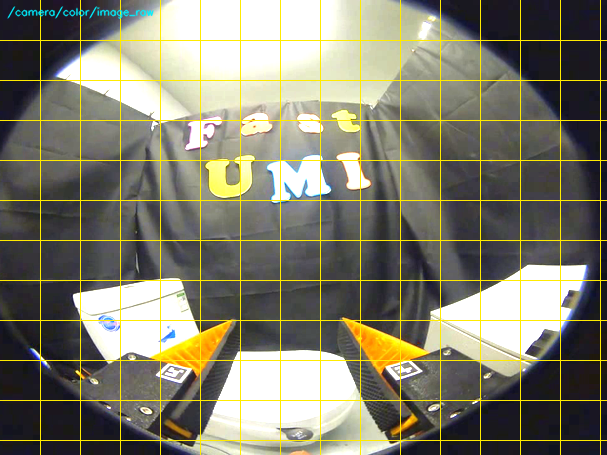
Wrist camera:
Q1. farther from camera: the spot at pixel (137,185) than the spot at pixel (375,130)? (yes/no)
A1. No

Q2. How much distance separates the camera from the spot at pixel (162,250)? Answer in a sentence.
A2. In this image, the depth of the spot at pixel (162,250) is roughly 100.5 centimetres.

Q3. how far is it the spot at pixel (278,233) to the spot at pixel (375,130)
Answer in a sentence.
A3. distance from the spot at pixel (278,233) to the spot at pixel (375,130) is roughly 120.1 centimetres

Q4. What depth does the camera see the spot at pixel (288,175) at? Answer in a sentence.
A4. From the lens, the spot at pixel (288,175) is about 130.3 centimetres away.

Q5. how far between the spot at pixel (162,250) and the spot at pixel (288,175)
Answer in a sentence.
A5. The Euclidean distance from the spot at pixel (162,250) to the spot at pixel (288,175) measures 95.1 centimetres.

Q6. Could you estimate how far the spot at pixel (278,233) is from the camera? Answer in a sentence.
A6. The distance between the lens and the spot at pixel (278,233) is 117.5 centimetres.

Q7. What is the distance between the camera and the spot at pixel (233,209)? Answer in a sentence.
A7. The camera is separated from the spot at pixel (233,209) by 118.0 centimetres.

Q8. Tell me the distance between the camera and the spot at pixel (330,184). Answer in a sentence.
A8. In camera coordinates, the spot at pixel (330,184) has a depth of 130.4 centimetres.

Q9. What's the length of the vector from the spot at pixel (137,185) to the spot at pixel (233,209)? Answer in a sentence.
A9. The actual distance between the spot at pixel (137,185) and the spot at pixel (233,209) is close to 72.5 centimetres.

